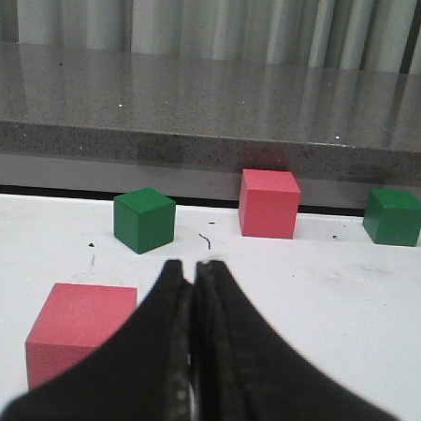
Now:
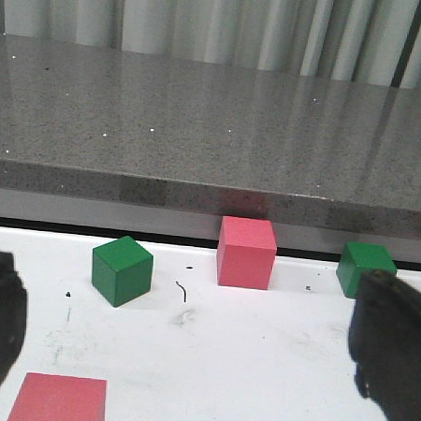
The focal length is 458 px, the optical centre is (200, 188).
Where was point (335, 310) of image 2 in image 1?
[364, 253]
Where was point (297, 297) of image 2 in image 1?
[325, 243]
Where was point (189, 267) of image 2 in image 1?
[211, 222]
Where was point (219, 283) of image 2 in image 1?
[243, 234]
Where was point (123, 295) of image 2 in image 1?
[146, 242]
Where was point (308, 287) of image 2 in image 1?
[334, 236]
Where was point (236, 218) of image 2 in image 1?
[256, 170]
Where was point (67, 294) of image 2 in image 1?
[90, 244]
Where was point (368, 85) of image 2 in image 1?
[377, 72]
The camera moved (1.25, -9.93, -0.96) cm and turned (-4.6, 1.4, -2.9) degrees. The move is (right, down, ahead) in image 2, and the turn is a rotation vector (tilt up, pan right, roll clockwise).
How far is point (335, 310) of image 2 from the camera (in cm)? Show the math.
Same point in image 1: (364, 253)
Lens distortion: small
Corrected for the turn = (364, 253) rotated by (4.6, -1.4, 2.9) degrees = (348, 223)
Disparity in y = 223 - 310 = -87 px
Pixels from centre = 223 - 188 = 35 px
Depth = (focal length * move down - pixels from centre * move ahead) / disparity = (458 * (-9.93) - 35 * (-0.96)) / (-87) = (-4547.94 - (-33.6)) / (-87) = -4514.34 / (-87) = 51.9 cm
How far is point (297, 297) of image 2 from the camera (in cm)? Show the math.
Same point in image 1: (325, 243)
Lens distortion: small
Corrected for the turn = (325, 243) rotated by (4.6, -1.4, 2.9) degrees = (310, 212)
Disparity in y = 212 - 297 = -85 px
Pixels from centre = 212 - 188 = 24 px
Depth = (focal length * move down - pixels from centre * move ahead) / disparity = (458 * (-9.93) - 24 * (-0.96)) / (-85) = (-4547.94 - (-23.04)) / (-85) = -4524.9 / (-85) = 53.2 cm
